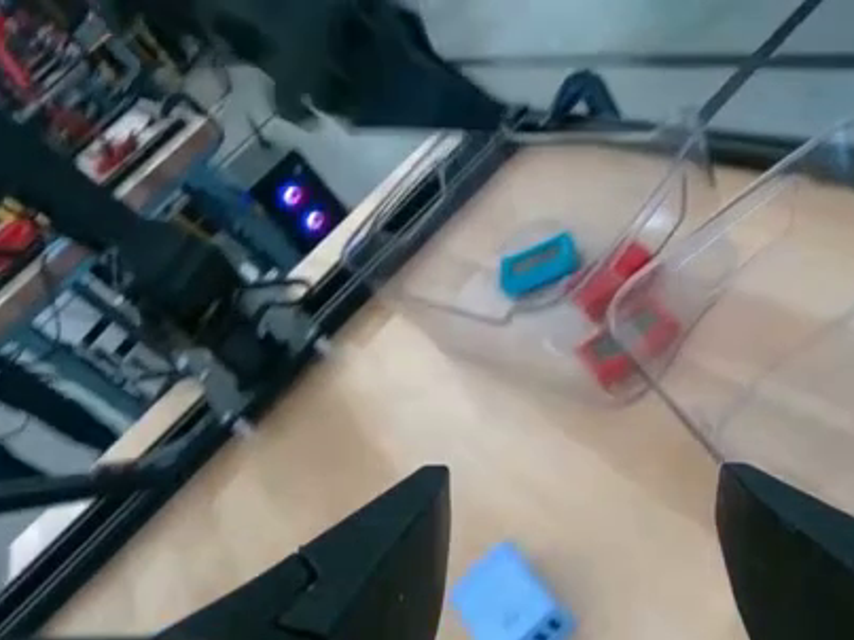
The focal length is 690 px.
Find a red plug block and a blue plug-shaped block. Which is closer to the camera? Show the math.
Red plug block: pixel (630, 257), depth ≈ 49.4 cm
Blue plug-shaped block: pixel (518, 621), depth ≈ 35.2 cm
Comparison: 35.2 < 49.4
Closer to the camera: blue plug-shaped block
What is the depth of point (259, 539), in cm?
54.2
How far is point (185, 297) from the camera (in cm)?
57.8
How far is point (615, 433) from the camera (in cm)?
42.8
